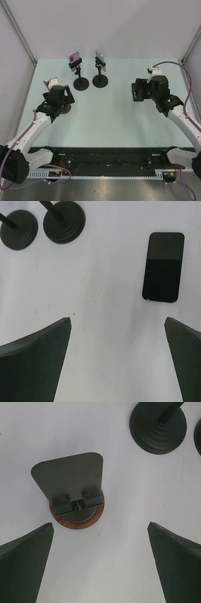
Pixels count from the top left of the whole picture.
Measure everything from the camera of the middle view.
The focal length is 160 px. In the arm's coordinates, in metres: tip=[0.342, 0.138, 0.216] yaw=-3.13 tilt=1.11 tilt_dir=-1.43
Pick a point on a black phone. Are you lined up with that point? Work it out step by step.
Black phone: pixel (163, 267)
Where the gripper would land if lowered vertically: (142, 329)
Error right in the image: about 0.049 m
Error up in the image: about 0.125 m
Image right, in the arm's axes = (cos(yaw), sin(yaw)) = (cos(-3.13), sin(-3.13)) = (-1.000, -0.012)
Image up, in the arm's axes = (-sin(yaw), cos(yaw)) = (0.012, -1.000)
Move = error right * image right + error up * image up = 0.049 * (-1.000, -0.012) + 0.125 * (0.012, -1.000) = (-0.048, -0.126) m
Goal = tip + move = (0.342, 0.138) + (-0.048, -0.126) = (0.294, 0.012) m
Length of the move = sqrt((-0.048)^2 + (-0.126)^2) = 0.135 m
Lined up (within 0.02 m)? 0.135 >= 0.02, so no
